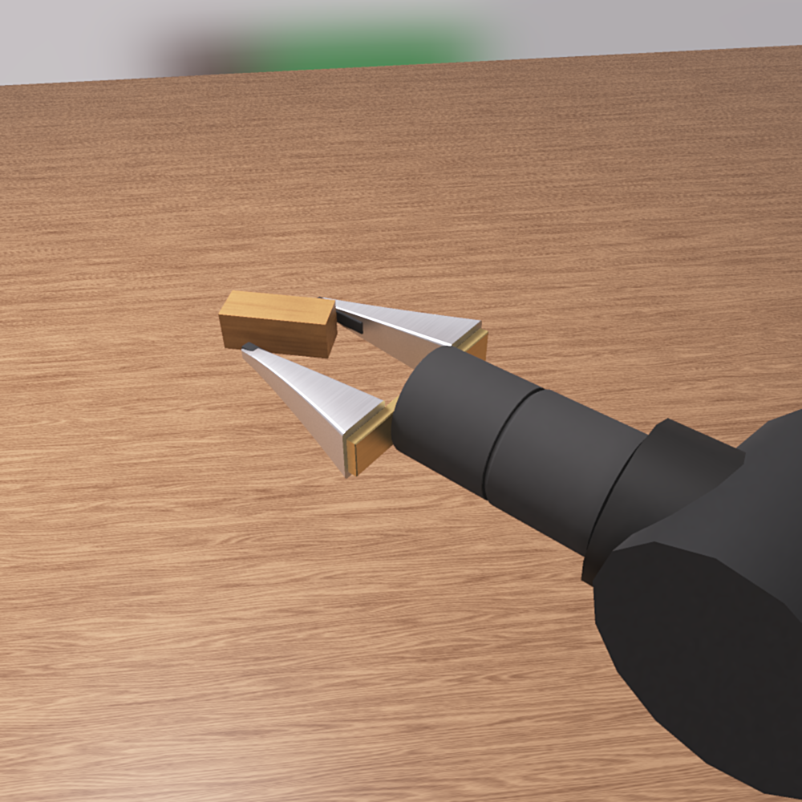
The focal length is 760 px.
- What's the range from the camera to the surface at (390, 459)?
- 168.7cm.
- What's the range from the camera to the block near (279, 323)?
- 41.6cm.
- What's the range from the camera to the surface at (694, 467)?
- 29.3cm.
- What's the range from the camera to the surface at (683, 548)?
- 25.7cm.
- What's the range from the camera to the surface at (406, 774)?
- 114.0cm.
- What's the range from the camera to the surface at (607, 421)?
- 32.9cm.
